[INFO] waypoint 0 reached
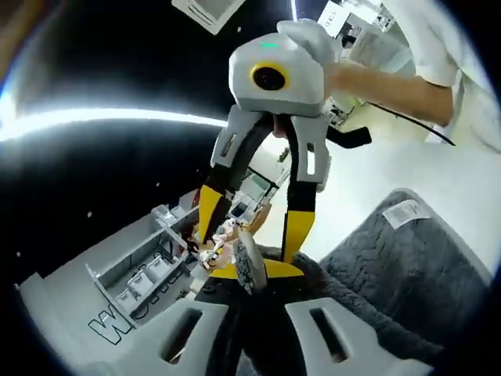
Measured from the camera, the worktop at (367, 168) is 0.9 feet away.
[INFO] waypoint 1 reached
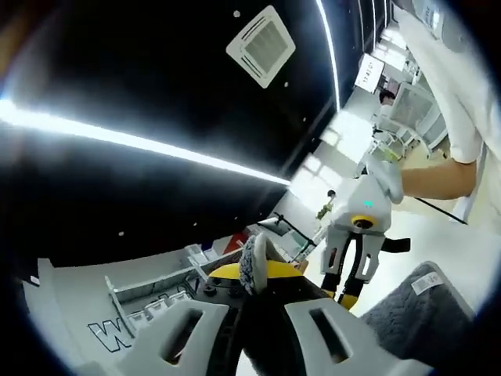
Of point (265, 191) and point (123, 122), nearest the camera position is point (123, 122).
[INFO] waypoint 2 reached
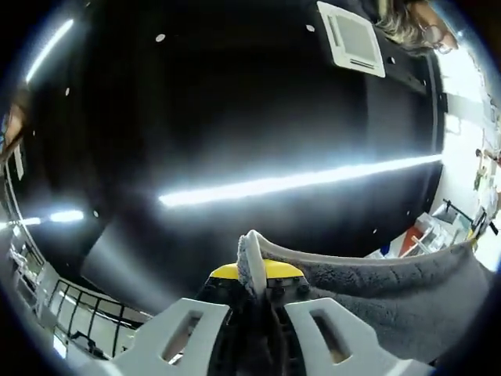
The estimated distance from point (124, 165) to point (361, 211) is 11.6 feet.
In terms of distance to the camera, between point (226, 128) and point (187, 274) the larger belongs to point (187, 274).
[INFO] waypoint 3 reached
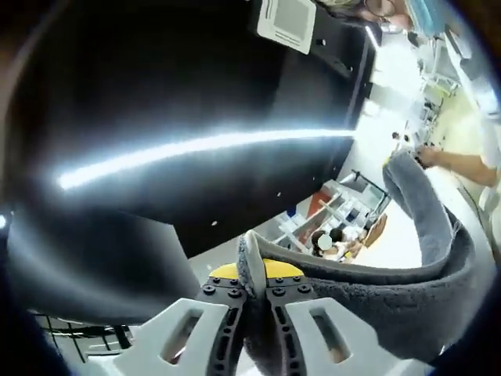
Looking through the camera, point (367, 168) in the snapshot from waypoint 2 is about 6.1 feet away.
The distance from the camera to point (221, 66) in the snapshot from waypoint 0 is 7.6 feet.
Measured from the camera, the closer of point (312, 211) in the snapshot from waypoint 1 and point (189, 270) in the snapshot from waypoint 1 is point (189, 270) in the snapshot from waypoint 1.
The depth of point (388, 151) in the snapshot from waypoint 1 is 10.4 feet.
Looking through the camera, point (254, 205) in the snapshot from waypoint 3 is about 10.7 feet away.
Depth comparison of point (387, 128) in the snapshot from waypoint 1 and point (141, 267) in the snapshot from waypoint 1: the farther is point (141, 267) in the snapshot from waypoint 1.
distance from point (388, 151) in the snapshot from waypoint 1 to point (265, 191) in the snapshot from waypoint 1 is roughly 12.3 feet
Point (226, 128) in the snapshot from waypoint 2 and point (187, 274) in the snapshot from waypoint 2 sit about 7.2 feet from each other.
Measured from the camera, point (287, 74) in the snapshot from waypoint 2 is 4.5 feet away.
